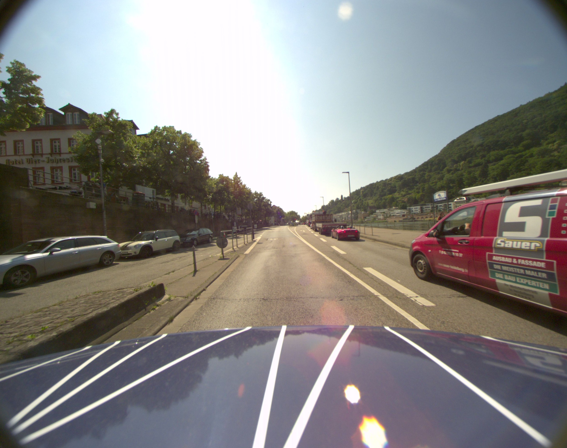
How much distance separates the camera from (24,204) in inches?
331

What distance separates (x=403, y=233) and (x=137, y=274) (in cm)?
1942

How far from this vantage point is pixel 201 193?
2285cm

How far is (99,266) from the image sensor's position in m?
8.59

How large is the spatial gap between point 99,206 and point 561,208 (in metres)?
16.8

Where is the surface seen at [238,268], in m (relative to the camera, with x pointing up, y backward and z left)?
(-1.65, -7.83, 1.81)

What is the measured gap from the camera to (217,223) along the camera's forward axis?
89.1 ft

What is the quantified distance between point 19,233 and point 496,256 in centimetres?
1521

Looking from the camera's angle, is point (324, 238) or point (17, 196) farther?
point (324, 238)

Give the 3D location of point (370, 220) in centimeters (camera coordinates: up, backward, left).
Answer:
(95, -3088, -1330)

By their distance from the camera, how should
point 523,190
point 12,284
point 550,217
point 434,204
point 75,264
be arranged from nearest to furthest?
point 550,217 < point 523,190 < point 12,284 < point 75,264 < point 434,204

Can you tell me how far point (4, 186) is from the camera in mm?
8198

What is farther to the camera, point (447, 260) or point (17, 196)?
point (17, 196)

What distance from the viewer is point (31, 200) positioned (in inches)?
339

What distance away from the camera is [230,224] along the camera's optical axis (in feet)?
104

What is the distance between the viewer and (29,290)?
6.23 metres

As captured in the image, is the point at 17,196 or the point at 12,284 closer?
the point at 12,284

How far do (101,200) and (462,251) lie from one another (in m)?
15.9

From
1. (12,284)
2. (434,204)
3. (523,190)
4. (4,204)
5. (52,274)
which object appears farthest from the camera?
(434,204)

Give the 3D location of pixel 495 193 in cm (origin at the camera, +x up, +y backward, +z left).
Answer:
(57, -342, -363)

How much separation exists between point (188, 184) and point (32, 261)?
15.8 metres

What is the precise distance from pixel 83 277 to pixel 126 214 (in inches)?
272

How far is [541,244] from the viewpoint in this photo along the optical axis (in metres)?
2.59
